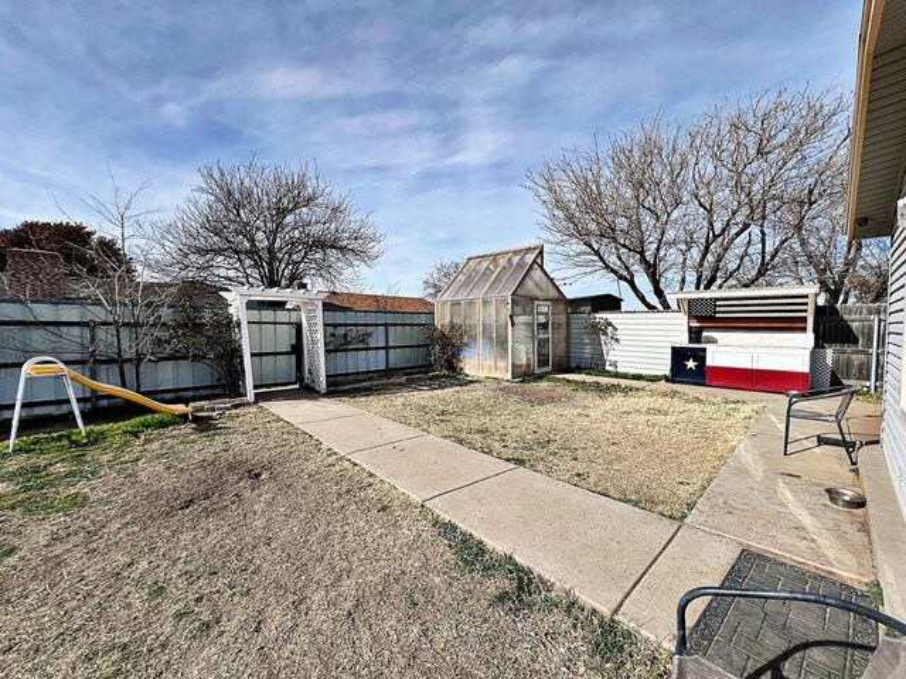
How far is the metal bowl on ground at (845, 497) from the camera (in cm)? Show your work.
Endpoints: (825, 492), (866, 499)
Real size ≈ 32.6 cm
Apparent size = √((866 - 825)² + (499 - 492)²) = 42 px
Focal length ≈ 390 px
Distance from the camera = focal length × real size / apparent size = 390 × 32.6 / 42 = 302.7 cm
